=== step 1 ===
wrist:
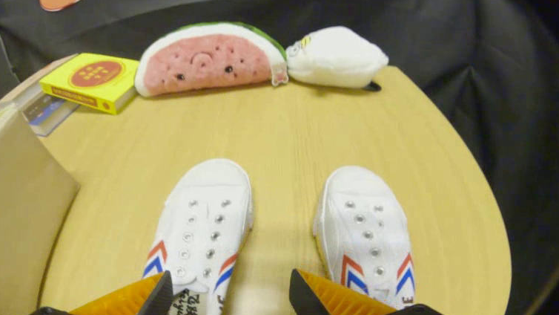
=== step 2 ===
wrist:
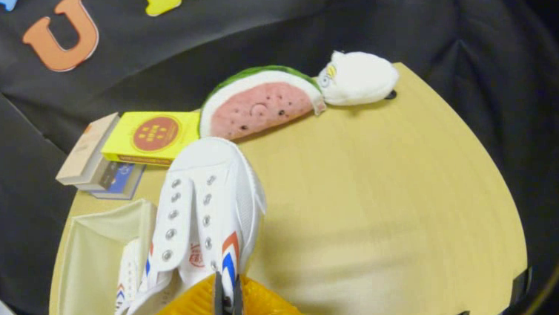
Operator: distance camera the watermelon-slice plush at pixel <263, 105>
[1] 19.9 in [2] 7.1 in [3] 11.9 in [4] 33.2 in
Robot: [1] 19.9 in
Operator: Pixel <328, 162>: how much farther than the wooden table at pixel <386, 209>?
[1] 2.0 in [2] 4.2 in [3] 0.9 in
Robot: [2] 4.2 in
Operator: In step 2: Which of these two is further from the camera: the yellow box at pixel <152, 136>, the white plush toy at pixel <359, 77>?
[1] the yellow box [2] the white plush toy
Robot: [1] the yellow box
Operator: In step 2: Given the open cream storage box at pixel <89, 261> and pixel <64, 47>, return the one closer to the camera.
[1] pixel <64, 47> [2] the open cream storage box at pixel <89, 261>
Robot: [2] the open cream storage box at pixel <89, 261>
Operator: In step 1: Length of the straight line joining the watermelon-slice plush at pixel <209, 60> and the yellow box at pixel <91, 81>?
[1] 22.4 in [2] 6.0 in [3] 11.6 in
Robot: [3] 11.6 in
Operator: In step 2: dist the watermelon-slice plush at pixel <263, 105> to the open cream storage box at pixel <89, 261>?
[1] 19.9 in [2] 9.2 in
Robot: [1] 19.9 in
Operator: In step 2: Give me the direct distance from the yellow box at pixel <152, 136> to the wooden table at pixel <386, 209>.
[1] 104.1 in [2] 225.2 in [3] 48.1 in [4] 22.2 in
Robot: [4] 22.2 in
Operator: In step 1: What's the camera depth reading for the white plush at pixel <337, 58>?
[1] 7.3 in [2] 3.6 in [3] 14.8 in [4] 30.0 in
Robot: [3] 14.8 in
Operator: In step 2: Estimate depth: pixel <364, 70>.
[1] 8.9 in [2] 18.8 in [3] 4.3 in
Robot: [2] 18.8 in
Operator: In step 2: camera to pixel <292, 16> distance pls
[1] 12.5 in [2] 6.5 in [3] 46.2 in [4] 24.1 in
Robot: [4] 24.1 in
